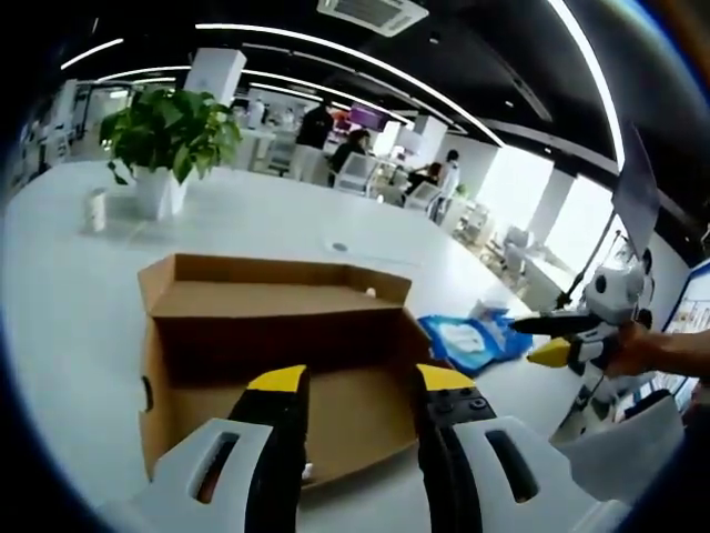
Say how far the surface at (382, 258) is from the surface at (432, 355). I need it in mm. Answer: Around 383 mm, point to point.
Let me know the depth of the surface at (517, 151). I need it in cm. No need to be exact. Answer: Maybe 419 cm.
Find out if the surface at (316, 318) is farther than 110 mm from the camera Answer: Yes
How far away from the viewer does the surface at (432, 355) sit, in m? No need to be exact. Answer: Maybe 0.25 m.
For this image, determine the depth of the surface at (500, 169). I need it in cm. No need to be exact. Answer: The surface at (500, 169) sits about 459 cm away.
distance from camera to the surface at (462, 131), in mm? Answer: About 5426 mm from the camera.
